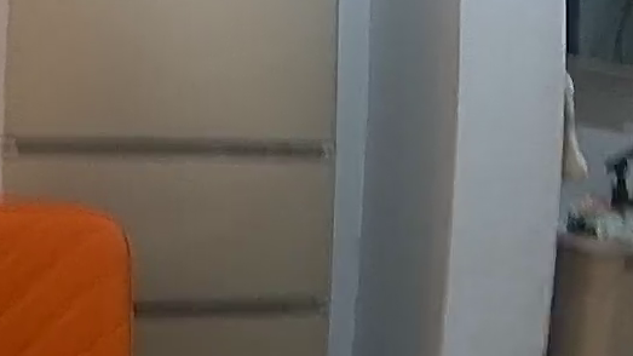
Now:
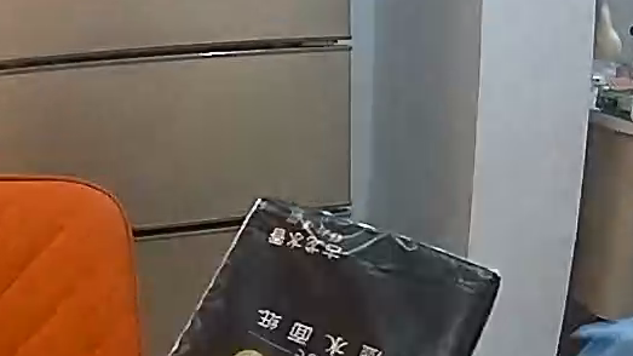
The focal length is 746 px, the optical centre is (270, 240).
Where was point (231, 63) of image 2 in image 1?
[229, 163]
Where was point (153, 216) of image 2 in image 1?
[151, 290]
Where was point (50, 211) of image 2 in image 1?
[66, 231]
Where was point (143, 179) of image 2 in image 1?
[144, 260]
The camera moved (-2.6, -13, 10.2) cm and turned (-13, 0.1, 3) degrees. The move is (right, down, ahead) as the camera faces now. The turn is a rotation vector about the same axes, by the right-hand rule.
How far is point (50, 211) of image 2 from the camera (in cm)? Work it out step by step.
Same point in image 1: (66, 231)
Lens distortion: too large to triangulate
Depth ≈ 57.0 cm
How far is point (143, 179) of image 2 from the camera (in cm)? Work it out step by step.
Same point in image 1: (144, 260)
Lens distortion: small
Corrected for the turn = (144, 260) rotated by (13, -0.1, -3) degrees = (137, 96)
Disparity in y = 96 - 179 = -83 px
Pixels from centre = 96 - 240 = -144 px
Depth = (focal length × move down - pixels from centre × move ahead) / disparity = (746 × (-13) - (-144) × 10.2) / (-83) = (-9698 - (-1468.8)) / (-83) = -8229.2 / (-83) = 99.1 cm
